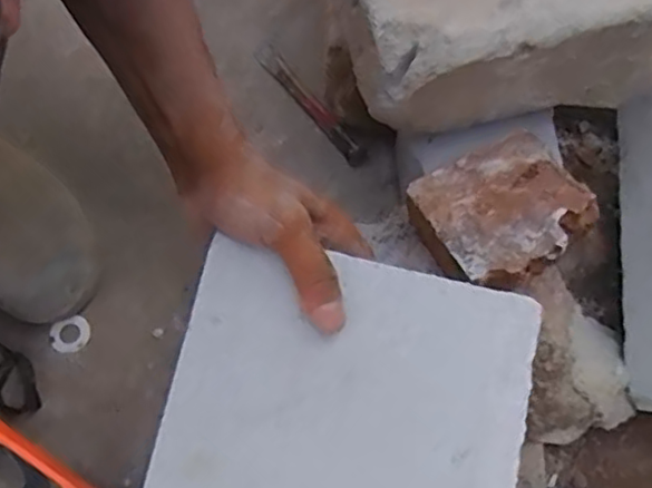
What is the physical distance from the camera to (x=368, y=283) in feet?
1.302

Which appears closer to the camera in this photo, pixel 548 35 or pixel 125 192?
pixel 548 35

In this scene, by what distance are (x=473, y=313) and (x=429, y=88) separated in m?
0.153

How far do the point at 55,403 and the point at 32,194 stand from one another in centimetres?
16.7

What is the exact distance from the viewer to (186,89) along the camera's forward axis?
1.304 feet

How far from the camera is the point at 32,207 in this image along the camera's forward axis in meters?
0.546

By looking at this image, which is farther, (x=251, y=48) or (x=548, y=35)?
(x=251, y=48)

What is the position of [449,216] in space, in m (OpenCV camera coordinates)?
(0.085, -0.019, 0.476)

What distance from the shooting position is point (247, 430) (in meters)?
0.372

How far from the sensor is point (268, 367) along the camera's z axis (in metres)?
0.380

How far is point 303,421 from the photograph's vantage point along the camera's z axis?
14.78 inches

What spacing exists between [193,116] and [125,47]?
57 millimetres

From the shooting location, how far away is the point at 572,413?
524mm

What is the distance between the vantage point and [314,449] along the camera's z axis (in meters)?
0.372

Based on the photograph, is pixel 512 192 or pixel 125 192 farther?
pixel 125 192

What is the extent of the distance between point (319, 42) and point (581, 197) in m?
0.306

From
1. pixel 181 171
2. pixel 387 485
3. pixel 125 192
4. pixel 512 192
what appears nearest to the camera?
pixel 387 485

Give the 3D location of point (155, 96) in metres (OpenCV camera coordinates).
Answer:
(-0.099, -0.086, 0.401)

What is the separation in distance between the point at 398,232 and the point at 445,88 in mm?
135

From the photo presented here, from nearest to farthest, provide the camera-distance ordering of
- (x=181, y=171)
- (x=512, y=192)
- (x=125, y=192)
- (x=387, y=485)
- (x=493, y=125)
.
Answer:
(x=387, y=485)
(x=181, y=171)
(x=512, y=192)
(x=493, y=125)
(x=125, y=192)

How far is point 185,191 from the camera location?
0.408 m

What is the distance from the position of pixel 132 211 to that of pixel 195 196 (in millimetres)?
221

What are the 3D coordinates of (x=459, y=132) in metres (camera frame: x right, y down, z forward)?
(0.103, -0.086, 0.536)
